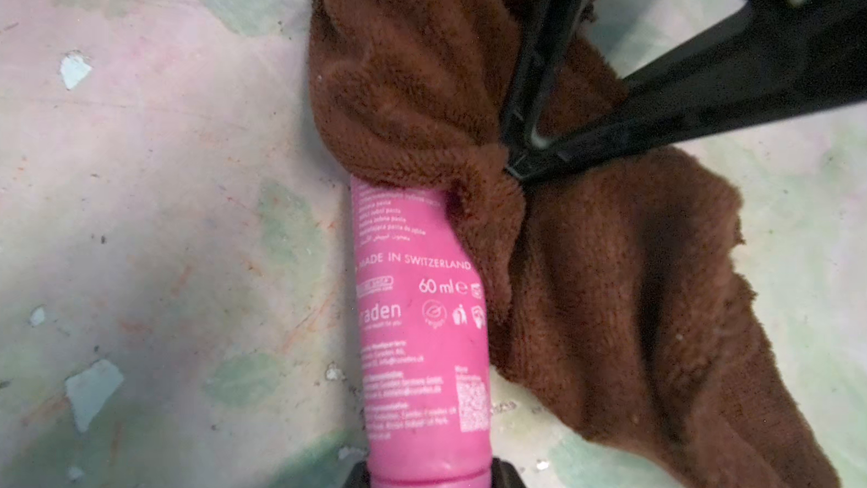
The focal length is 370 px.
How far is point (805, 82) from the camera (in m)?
0.06
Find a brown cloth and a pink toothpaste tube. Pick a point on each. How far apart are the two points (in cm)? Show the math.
Brown cloth: pixel (603, 292), depth ≈ 8.6 cm
Pink toothpaste tube: pixel (422, 326), depth ≈ 8.1 cm
Gap in the image plane ≈ 4.2 cm
Depth gap = 8.6 − 8.1 = 0.5 cm
Straight-line distance = √(gap in the image plane² + depth gap²) = √(4.2² + 0.5²) = 4.2 cm
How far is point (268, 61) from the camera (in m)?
0.12
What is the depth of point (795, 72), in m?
0.06
